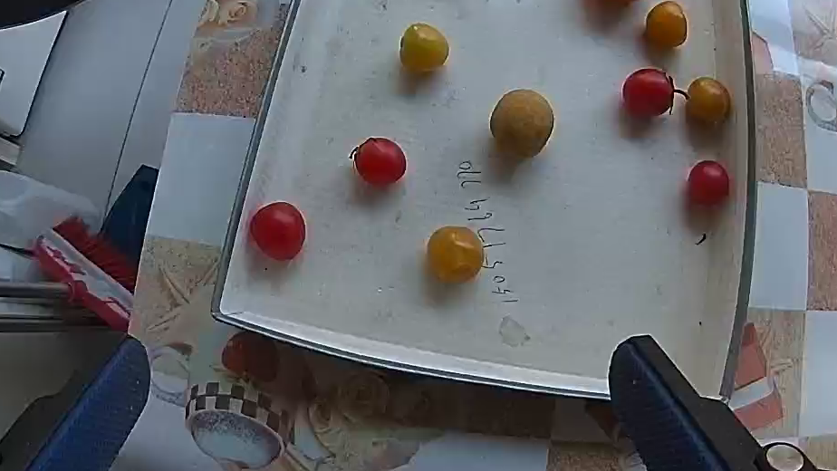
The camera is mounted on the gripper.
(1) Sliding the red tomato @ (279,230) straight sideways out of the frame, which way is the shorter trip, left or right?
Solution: Left.
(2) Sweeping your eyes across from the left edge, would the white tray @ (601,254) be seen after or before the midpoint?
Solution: After.
